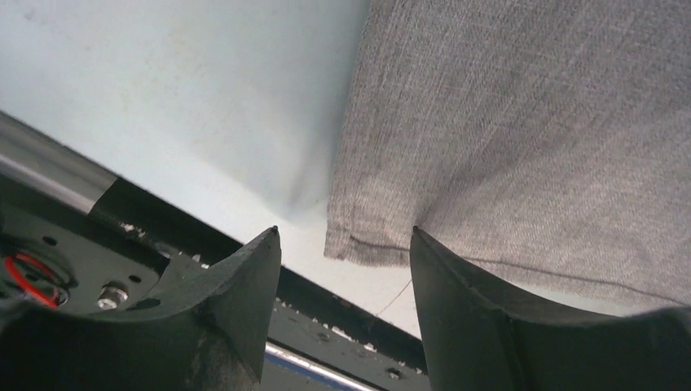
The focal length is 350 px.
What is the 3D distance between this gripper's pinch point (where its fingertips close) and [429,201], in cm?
3.8

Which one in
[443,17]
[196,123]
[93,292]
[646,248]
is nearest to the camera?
[443,17]

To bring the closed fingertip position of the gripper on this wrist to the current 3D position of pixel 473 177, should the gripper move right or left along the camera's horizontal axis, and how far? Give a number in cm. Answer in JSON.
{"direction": "right", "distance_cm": 5.2}

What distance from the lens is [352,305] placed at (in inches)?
8.20

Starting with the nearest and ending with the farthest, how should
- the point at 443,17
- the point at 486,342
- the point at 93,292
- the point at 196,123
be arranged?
the point at 486,342
the point at 443,17
the point at 196,123
the point at 93,292

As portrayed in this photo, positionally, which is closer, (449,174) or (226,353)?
(226,353)

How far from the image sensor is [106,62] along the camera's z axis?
0.382ft

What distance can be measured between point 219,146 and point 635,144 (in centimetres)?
15.4

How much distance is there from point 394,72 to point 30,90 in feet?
0.424

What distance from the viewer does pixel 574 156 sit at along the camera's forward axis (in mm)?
131

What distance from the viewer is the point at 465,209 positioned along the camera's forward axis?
15.1 centimetres

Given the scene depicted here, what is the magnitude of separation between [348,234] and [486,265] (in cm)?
7.2

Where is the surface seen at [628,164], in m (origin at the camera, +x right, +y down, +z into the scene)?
(0.106, -0.012, 0.132)

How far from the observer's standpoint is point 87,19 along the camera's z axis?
108 millimetres

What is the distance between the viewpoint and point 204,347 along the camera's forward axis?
0.071 meters

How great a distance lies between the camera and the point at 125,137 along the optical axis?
0.444ft

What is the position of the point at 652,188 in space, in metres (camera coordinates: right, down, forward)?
(0.121, -0.003, 0.138)

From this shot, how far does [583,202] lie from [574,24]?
75mm

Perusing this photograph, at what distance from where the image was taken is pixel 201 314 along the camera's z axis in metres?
0.069

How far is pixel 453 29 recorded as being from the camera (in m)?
0.104

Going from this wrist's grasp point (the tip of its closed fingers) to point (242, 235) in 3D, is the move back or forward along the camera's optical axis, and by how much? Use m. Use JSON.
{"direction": "forward", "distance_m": 0.019}

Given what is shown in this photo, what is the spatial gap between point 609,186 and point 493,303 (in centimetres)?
10.1

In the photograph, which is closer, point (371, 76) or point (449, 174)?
point (371, 76)

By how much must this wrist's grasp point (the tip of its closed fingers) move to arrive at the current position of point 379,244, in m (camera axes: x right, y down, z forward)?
(0.016, 0.006, 0.016)

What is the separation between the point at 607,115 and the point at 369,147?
0.271 ft

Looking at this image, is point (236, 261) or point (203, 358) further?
point (236, 261)

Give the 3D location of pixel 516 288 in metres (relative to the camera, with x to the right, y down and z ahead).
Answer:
(0.042, 0.023, 0.088)
